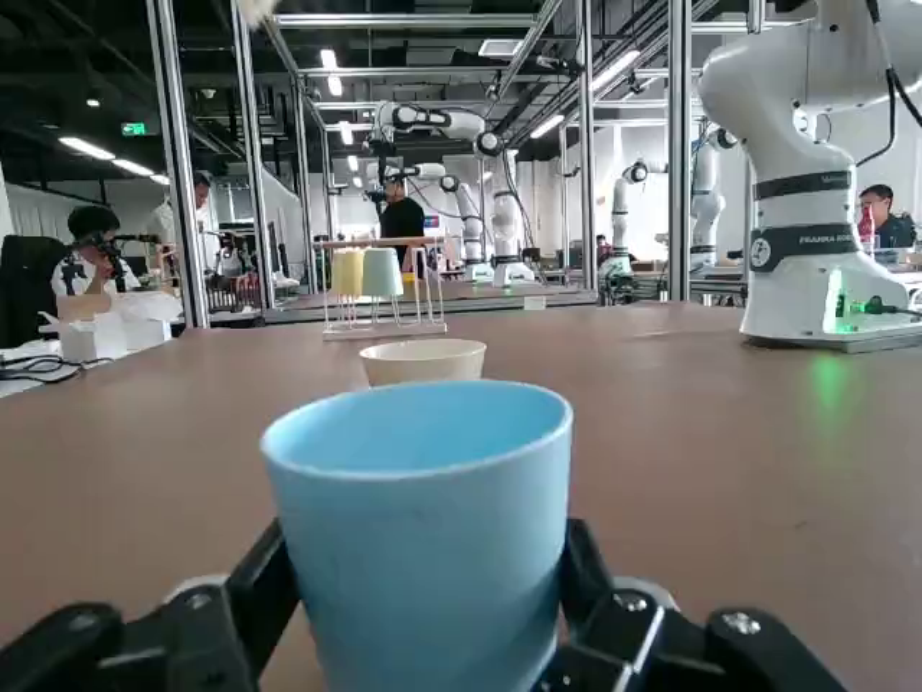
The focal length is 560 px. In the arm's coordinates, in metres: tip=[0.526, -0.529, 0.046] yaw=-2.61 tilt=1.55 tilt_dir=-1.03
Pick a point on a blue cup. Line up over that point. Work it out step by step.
Blue cup: at (417, 534)
Spot straight below the gripper: below the picture
Error right in the picture ≈ 0.003 m
Error up in the picture ≈ -0.050 m, after correcting for the viewing angle (in raw pixels, the point is above the landing spot)
Picture right, in the arm's axes = (cos(yaw), sin(yaw)) = (cos(-2.61), sin(-2.61)) = (-0.862, -0.507)
Picture up, in the arm's axes = (-sin(yaw), cos(yaw)) = (0.507, -0.862)
Move = error right × picture right + error up × picture up = 0.003 × (-0.862, -0.507) + (-0.050) × (0.507, -0.862) = (-0.028, 0.042) m
Target = tip + move = (0.526, -0.529) + (-0.028, 0.042) = (0.498, -0.487) m
Distance to move = √((-0.028)² + 0.042²) = 0.050 m
Lined up before the move (within 0.02 m)? 0.050 ≥ 0.02, so no
